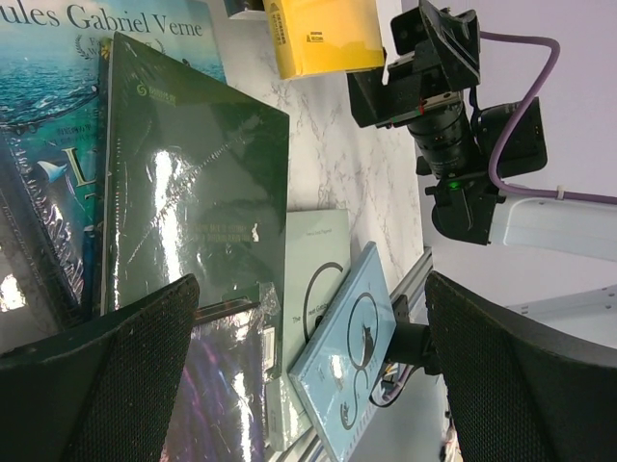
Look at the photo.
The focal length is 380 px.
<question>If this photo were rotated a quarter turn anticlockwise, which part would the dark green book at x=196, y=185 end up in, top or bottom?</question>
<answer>bottom</answer>
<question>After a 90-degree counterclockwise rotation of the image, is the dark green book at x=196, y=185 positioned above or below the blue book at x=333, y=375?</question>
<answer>below</answer>
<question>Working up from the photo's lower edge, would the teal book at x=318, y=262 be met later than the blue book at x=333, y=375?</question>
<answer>yes</answer>
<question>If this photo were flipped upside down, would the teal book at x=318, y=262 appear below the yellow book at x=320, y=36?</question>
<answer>no</answer>
